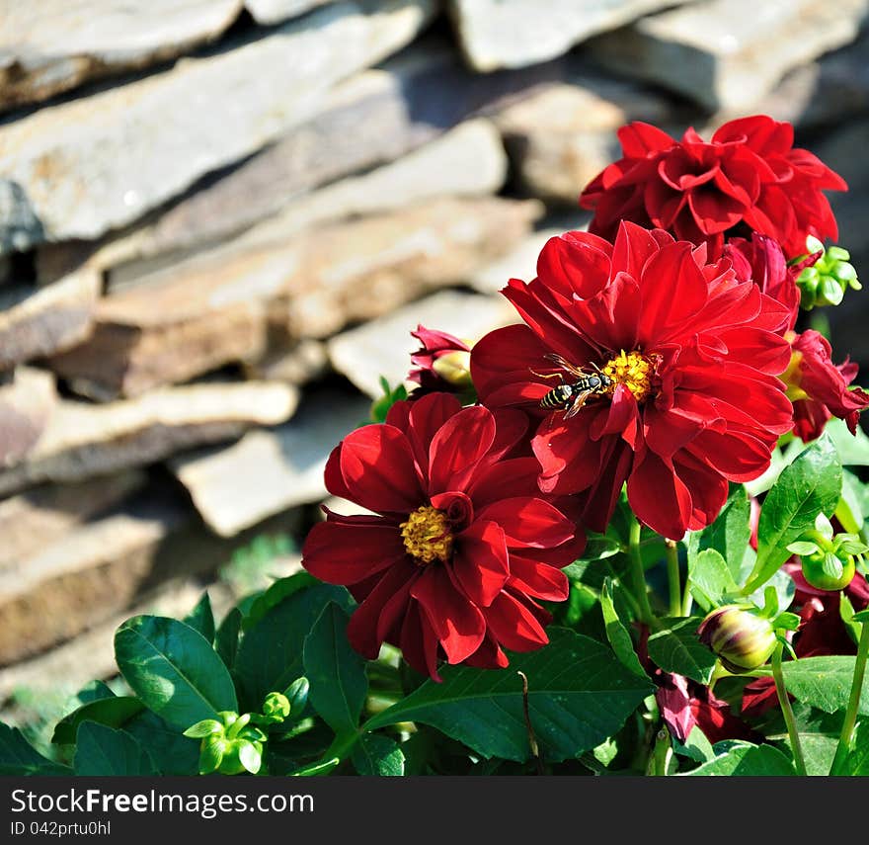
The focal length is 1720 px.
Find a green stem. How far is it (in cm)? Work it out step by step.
Position in the image: (787, 711)
Opposite edges: (776, 646), (802, 774)
Apparent span = sqrt((802 - 776)^2 + (774 - 646)^2) = 131 px
Physical span ≈ 2.8 cm
Distance from the camera = focal length * physical span / apparent span = 1720 * 2.8 / 131 = 36.8 cm
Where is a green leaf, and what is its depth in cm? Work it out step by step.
Position in the image: (554, 701)
Opposite edges: (366, 722), (653, 687)
Apparent span = sqrt((653 - 366)^2 + (722 - 687)^2) = 289 px
Physical span ≈ 6.3 cm
Distance from the camera = focal length * physical span / apparent span = 1720 * 6.3 / 289 = 37.5 cm
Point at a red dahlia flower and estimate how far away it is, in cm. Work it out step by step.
Position in the image: (643, 375)
Opposite edges: (513, 280), (755, 475)
Apparent span = sqrt((755 - 513)^2 + (475 - 280)^2) = 311 px
Physical span ≈ 6.4 cm
Distance from the camera = focal length * physical span / apparent span = 1720 * 6.4 / 311 = 35.4 cm
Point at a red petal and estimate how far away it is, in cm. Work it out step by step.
Position in the image: (352, 549)
Opposite edges: (302, 556), (401, 542)
Apparent span = sqrt((401 - 302)^2 + (556 - 542)^2) = 100 px
Physical span ≈ 2.1 cm
Distance from the camera = focal length * physical span / apparent span = 1720 * 2.1 / 100 = 36.1 cm
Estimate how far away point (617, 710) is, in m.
0.371
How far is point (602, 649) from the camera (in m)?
0.377
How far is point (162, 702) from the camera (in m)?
0.383
